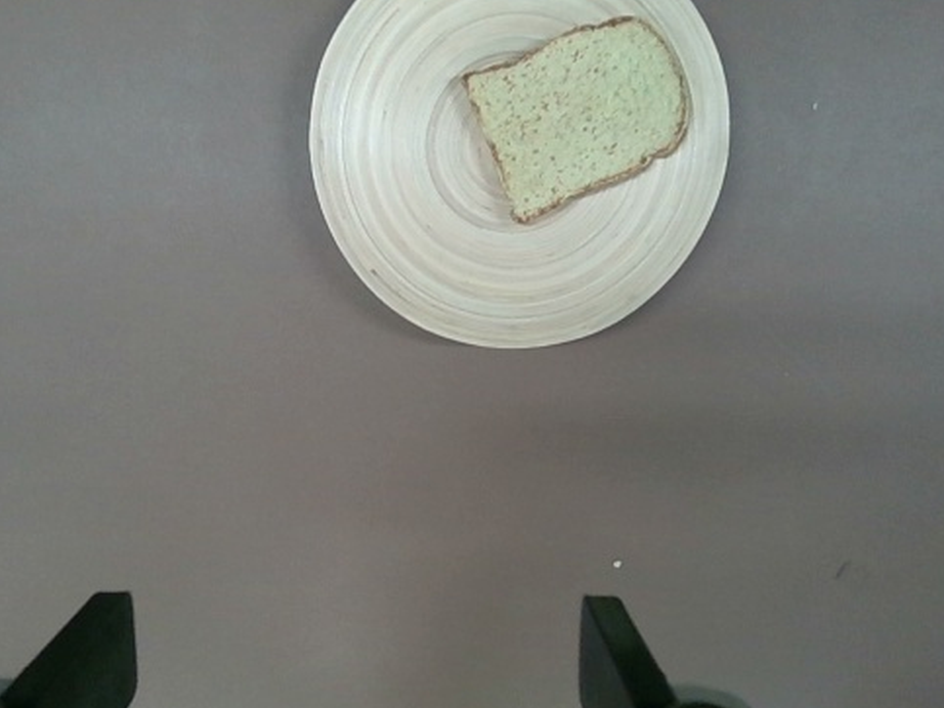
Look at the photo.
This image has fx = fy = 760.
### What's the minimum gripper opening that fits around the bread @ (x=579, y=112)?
About 141 mm.

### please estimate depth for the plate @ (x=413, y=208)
About 583 mm.

